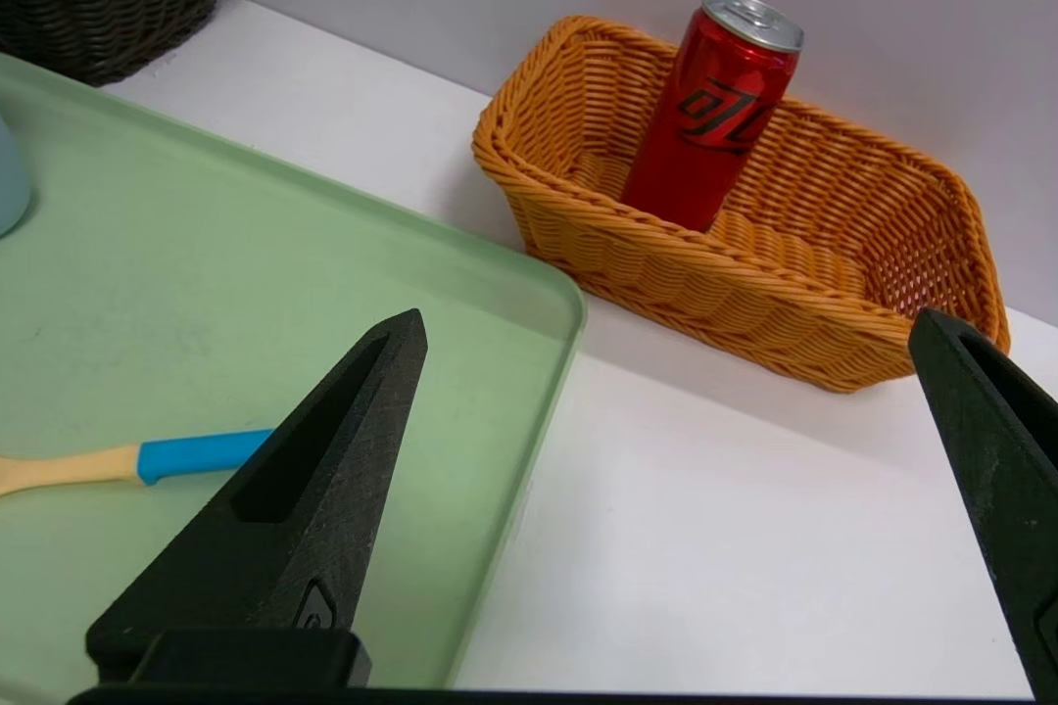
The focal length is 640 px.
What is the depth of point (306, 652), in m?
0.056
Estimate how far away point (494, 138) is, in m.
0.309
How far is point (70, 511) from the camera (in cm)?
23.4
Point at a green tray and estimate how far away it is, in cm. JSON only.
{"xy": [194, 272], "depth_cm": 31.3}
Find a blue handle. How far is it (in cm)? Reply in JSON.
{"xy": [180, 456], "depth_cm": 24.2}
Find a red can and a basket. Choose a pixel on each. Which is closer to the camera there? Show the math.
Red can: pixel (734, 70), depth ≈ 28.9 cm
Basket: pixel (842, 246), depth ≈ 46.1 cm
Comparison: 28.9 < 46.1
Answer: red can
